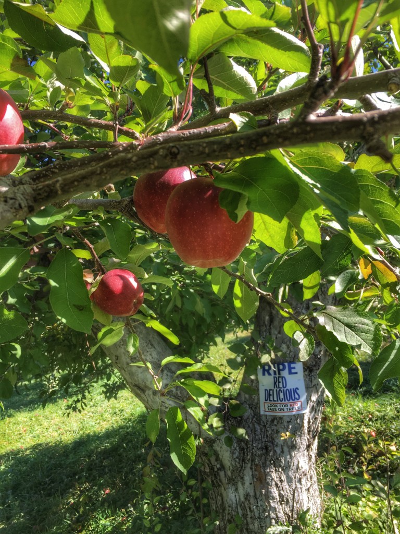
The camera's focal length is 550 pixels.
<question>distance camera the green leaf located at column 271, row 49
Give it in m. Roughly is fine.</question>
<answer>0.44 m</answer>
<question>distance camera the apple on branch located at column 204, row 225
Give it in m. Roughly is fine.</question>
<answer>0.50 m</answer>
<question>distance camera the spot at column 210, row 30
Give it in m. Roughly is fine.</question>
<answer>0.41 m</answer>
